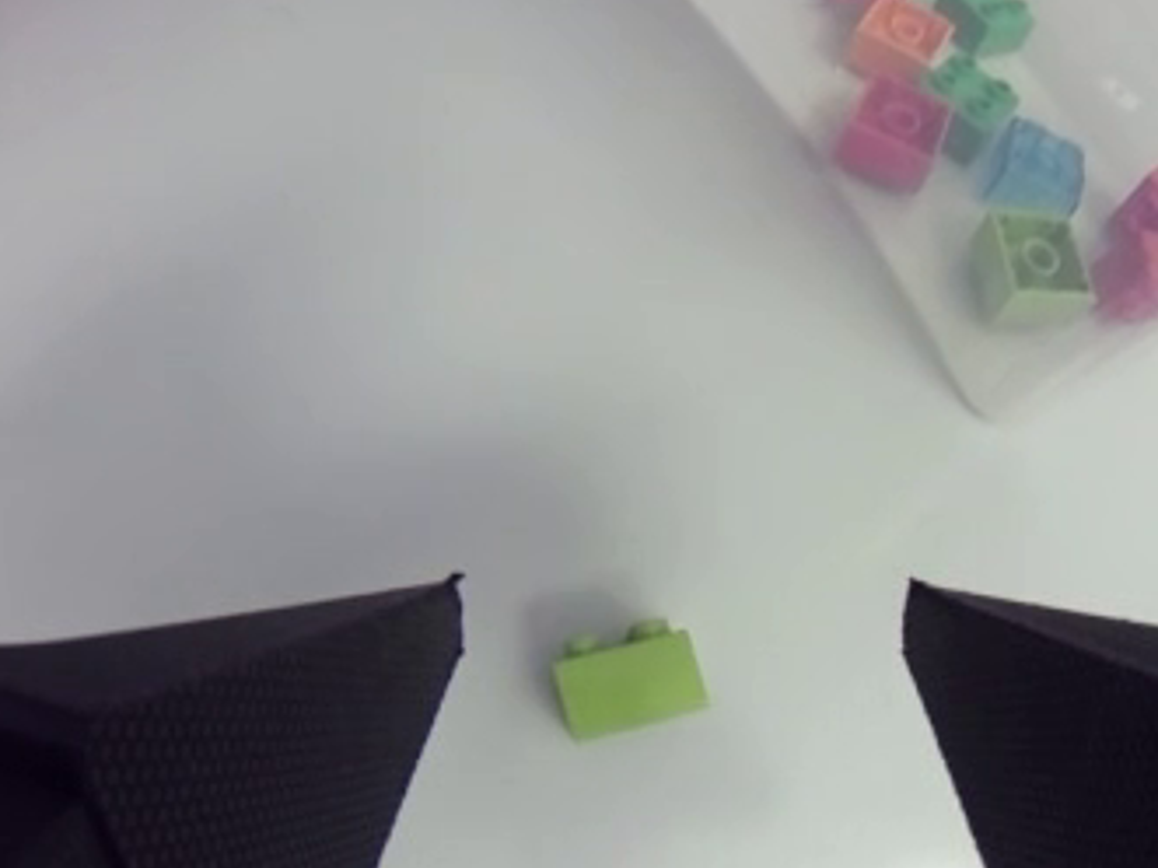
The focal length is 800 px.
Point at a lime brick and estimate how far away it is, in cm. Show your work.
Position in the image: (631, 673)
Opposite edges: (558, 697), (697, 658)
Apparent size = √((697 − 558)² + (697 − 658)²) = 144 px
True size ≈ 3.2 cm
Distance = focal length × true size ÷ apparent size = 800 × 3.2 ÷ 144 = 17.8 cm
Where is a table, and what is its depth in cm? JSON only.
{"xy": [236, 264], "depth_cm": 23.0}
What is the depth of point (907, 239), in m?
0.248
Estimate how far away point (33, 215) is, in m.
0.228
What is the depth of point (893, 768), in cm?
19.4
